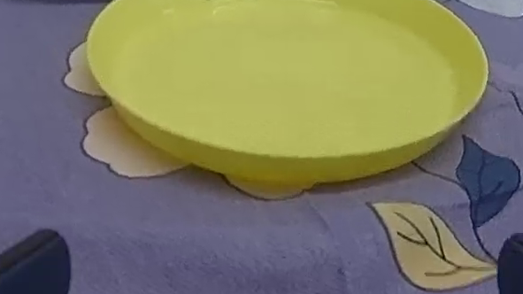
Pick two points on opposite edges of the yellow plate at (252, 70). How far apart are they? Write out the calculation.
True size ≈ 17.2 cm
Edges: (86, 57), (483, 90)
Size in the image = √((483 - 86)² + (90 - 57)²) = 398 px
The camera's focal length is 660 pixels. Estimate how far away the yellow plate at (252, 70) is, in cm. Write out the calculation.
Depth = focal length · true size / size in the image = 660 · 17.2 / 398 = 28.5 cm
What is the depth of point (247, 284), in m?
0.193
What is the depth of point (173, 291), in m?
0.191
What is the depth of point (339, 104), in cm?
28.5
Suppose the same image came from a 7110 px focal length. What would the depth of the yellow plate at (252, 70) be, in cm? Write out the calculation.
Depth = focal length · true size / size in the image = 7110 · 17.2 / 398 = 307.3 cm
